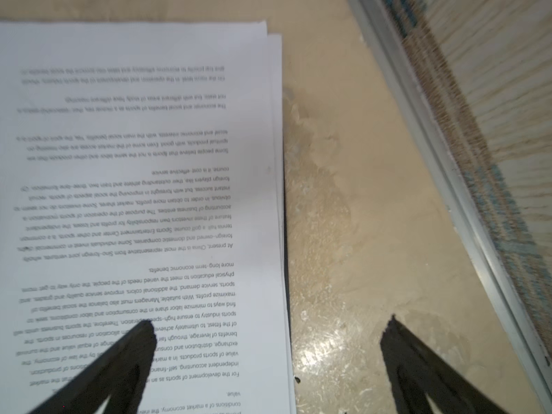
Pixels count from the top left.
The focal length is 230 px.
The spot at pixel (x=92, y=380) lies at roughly 0.064 metres from the camera.
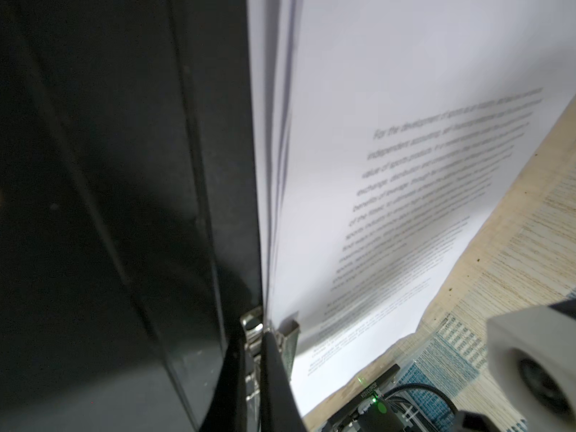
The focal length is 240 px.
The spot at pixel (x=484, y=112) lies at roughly 0.109 metres from the camera.
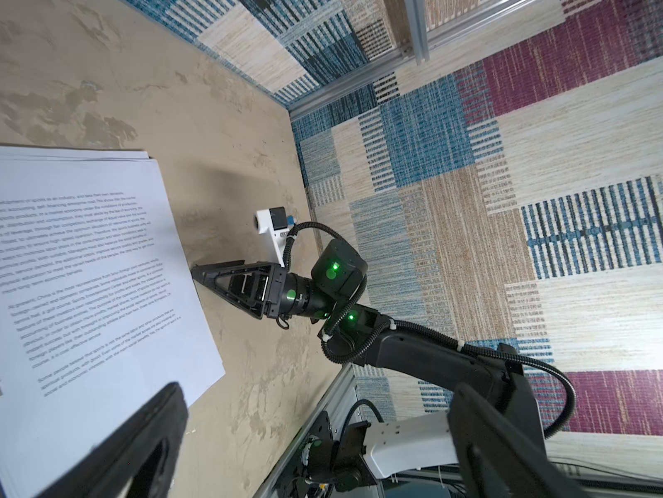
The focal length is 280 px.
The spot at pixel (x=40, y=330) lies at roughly 0.249 metres from the camera.
